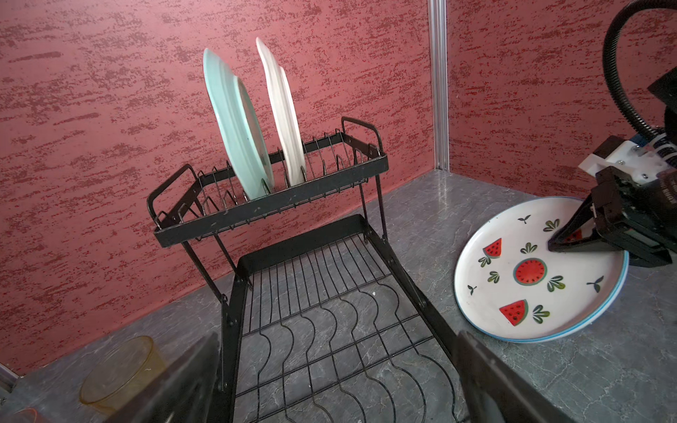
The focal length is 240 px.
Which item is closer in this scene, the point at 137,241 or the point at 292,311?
the point at 292,311

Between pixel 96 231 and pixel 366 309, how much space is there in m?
0.546

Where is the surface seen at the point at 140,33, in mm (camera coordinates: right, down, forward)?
(-338, -285, 411)

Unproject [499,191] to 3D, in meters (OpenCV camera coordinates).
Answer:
(0.412, -0.043, 0.600)

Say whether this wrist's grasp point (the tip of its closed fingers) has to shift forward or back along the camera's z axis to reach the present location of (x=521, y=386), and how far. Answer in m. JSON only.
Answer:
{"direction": "back", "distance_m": 0.028}

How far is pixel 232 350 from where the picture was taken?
34.6 centimetres

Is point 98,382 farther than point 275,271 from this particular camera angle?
No

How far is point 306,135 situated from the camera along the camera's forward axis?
60.0cm

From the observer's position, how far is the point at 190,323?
48.1cm

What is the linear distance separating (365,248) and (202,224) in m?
0.347

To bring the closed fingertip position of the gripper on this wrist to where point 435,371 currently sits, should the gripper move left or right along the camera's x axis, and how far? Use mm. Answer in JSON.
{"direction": "right", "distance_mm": 128}

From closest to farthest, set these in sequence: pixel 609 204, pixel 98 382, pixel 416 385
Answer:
pixel 609 204
pixel 416 385
pixel 98 382

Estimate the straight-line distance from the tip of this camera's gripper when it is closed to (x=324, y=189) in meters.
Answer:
0.186

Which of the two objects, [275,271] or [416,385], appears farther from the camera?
[275,271]

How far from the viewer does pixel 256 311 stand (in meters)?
0.433

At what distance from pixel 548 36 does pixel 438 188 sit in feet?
1.203

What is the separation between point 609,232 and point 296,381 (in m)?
0.378

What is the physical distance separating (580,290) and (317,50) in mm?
601

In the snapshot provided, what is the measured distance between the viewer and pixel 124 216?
0.486m

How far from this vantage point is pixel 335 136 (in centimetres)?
45.0

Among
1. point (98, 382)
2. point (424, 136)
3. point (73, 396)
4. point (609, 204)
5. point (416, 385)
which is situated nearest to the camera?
point (609, 204)

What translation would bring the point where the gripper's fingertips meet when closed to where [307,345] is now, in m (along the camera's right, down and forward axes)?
(-0.042, 0.137, 0.260)

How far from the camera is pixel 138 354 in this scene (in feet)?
1.120

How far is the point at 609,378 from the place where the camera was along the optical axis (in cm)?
25.9

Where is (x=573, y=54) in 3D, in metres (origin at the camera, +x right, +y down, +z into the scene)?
(0.465, -0.286, 0.465)

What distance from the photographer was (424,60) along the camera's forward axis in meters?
0.697

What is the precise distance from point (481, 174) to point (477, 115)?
168mm
